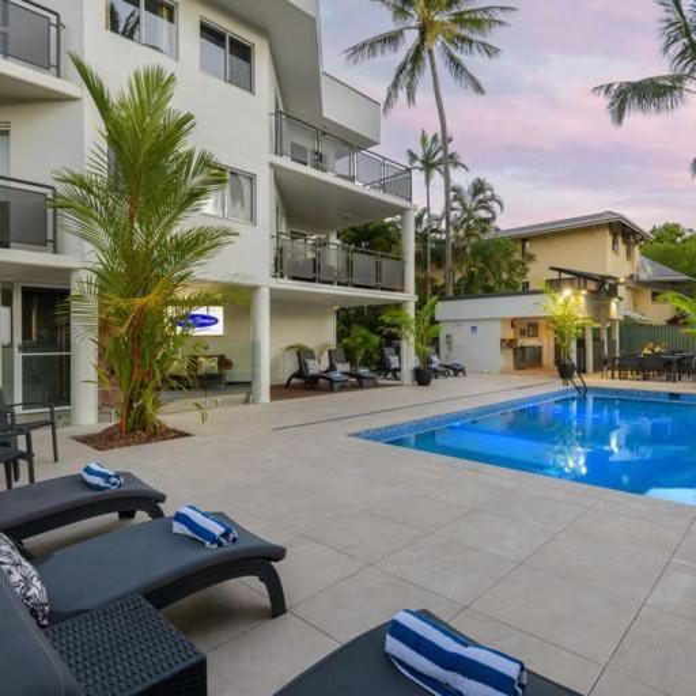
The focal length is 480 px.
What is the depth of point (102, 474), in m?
3.89
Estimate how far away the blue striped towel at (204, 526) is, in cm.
283.8
